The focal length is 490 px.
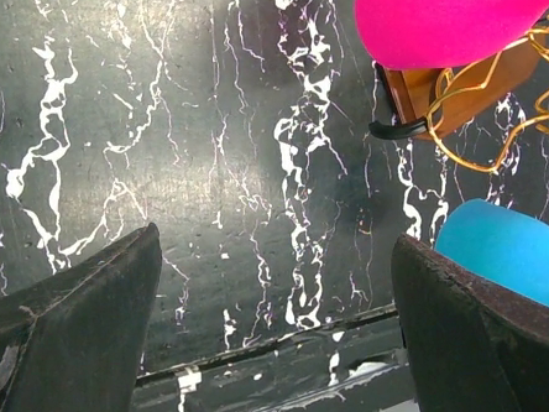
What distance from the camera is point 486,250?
360 mm

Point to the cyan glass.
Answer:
(523,257)

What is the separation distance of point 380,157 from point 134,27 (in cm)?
26.0

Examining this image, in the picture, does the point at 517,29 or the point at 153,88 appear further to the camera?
the point at 153,88

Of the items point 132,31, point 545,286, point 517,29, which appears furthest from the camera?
point 132,31

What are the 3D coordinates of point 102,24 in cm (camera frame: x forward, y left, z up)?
(34.4, 12.5, 13.2)

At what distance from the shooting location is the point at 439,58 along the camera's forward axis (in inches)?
10.91

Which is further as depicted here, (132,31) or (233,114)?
(233,114)

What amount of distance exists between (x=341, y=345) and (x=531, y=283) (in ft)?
0.778

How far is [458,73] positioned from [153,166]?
30.1 cm

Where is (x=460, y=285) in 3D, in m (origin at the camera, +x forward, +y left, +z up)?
(0.099, -0.038, -0.016)

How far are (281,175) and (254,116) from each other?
0.196 ft

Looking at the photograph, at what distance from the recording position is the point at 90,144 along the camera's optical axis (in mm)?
363

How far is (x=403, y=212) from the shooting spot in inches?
20.29

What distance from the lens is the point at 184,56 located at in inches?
14.78

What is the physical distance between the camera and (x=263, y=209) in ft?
1.447

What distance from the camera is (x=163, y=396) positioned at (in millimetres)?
448

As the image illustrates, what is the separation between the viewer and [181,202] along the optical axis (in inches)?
15.97
